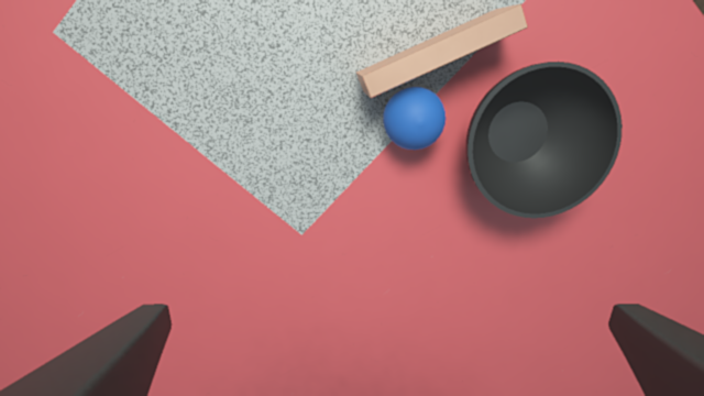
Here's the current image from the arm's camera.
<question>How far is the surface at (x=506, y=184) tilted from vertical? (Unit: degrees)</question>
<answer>38</answer>
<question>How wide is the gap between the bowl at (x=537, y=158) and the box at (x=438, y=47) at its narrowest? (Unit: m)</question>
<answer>0.03</answer>
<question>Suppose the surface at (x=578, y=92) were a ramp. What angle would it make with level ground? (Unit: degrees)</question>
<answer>60</answer>
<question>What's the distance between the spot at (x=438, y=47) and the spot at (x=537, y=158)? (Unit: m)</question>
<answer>0.17</answer>
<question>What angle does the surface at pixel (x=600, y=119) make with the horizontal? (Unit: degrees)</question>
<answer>68</answer>
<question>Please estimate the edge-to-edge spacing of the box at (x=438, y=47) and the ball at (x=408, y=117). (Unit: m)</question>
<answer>0.01</answer>
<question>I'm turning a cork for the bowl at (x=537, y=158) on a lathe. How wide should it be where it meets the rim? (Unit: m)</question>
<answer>0.13</answer>
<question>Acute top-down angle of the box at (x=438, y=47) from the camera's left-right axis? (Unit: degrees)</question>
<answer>23</answer>
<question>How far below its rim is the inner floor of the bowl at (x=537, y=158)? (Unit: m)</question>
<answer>0.06</answer>
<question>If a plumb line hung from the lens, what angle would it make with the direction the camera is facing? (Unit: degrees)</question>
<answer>18</answer>
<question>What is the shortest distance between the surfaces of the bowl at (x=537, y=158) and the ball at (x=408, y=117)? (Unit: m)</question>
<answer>0.02</answer>
